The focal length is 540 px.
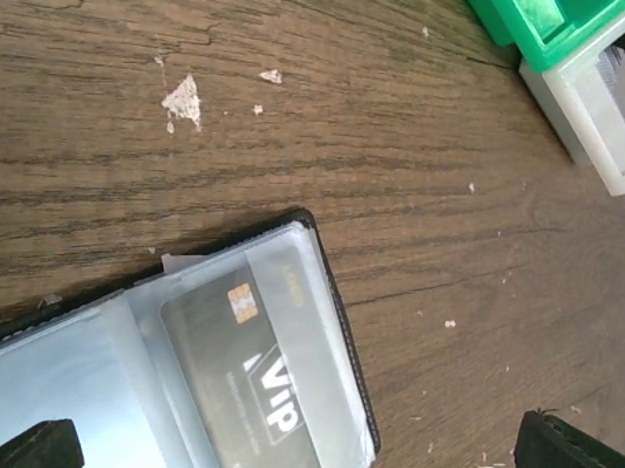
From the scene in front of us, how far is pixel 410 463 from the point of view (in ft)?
0.773

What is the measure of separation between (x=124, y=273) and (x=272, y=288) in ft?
0.155

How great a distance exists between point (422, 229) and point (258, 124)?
0.338 feet

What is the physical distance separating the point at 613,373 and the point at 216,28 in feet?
1.262

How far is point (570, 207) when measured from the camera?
39.0 cm

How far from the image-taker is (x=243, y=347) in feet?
0.549

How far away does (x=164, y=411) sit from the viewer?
150 mm

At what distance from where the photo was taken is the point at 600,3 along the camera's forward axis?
30.0 centimetres

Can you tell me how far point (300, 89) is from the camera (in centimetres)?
21.8

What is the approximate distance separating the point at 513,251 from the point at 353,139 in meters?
0.142

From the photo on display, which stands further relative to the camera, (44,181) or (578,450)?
(44,181)

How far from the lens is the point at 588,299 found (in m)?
0.392

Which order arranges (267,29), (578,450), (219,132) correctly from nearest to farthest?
(578,450) < (219,132) < (267,29)

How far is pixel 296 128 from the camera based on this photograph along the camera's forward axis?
0.701 feet

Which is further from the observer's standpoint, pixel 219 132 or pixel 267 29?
pixel 267 29

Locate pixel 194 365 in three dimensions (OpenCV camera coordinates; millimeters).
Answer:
(-35, 39, 157)

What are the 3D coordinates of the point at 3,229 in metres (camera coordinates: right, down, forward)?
(-0.080, -0.001, 0.137)

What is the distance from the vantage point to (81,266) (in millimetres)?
150

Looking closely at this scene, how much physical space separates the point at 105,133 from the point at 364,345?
0.131 m

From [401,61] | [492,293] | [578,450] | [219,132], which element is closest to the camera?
[578,450]

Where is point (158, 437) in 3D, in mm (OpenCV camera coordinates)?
(-43, 57, 148)

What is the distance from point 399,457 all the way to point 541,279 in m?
0.170

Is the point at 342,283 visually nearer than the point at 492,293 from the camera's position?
Yes
